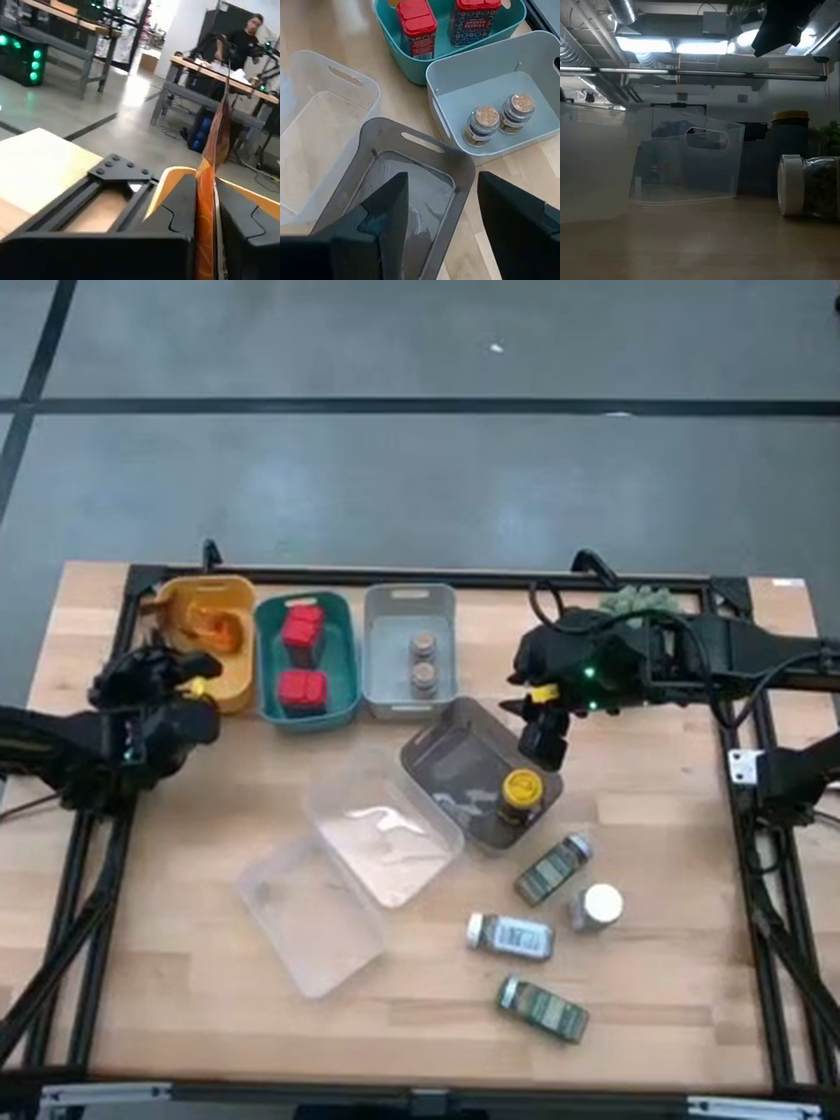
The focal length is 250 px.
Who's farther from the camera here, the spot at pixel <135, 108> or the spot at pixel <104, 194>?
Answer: the spot at pixel <135, 108>
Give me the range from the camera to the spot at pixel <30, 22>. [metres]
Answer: 3.50 m
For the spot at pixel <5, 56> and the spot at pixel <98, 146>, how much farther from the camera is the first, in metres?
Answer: 0.72 m
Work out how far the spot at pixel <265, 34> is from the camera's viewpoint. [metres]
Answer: 3.15 m
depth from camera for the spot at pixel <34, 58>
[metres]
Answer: 2.88 m
